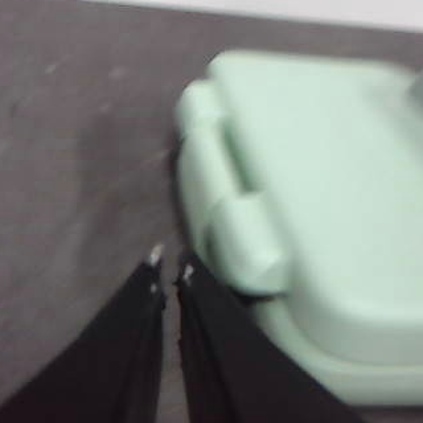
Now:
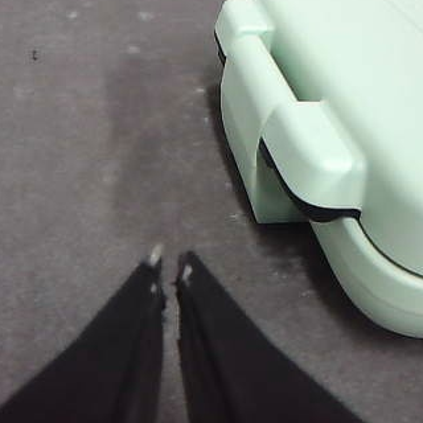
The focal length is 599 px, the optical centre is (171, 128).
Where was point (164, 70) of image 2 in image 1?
[131, 132]
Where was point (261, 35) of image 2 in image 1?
[216, 121]
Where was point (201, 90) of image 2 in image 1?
[163, 154]
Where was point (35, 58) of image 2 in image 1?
[13, 112]
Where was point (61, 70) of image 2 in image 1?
[38, 127]
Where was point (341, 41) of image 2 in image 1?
[281, 139]
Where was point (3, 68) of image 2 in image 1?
out of view
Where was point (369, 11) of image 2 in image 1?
[309, 108]
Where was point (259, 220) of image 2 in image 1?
hidden
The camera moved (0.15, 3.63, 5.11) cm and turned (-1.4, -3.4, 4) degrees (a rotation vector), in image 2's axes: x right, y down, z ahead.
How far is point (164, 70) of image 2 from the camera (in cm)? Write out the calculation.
Same point in image 1: (131, 132)
Lens distortion: small
Corrected for the turn = (131, 132) rotated by (1.4, 3.4, -4) degrees = (166, 119)
Disparity in y = 119 - 70 = 49 px
Pixels from centre = 119 - 128 = -9 px
Depth = (focal length * move down - pixels from centre * move ahead) / disparity = (599 * 3.63 - (-9) * 5.11) / 49 = (2174.37 - (-45.99)) / 49 = 2220.36 / 49 = 45.3 cm
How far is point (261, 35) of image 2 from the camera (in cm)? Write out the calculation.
Same point in image 1: (216, 121)
Lens distortion: small
Corrected for the turn = (216, 121) rotated by (1.4, 3.4, -4) degrees = (251, 102)
Disparity in y = 102 - 35 = 67 px
Pixels from centre = 102 - 128 = -26 px
Depth = (focal length * move down - pixels from centre * move ahead) / disparity = (599 * 3.63 - (-26) * 5.11) / 67 = (2174.37 - (-132.86)) / 67 = 2307.23 / 67 = 34.4 cm
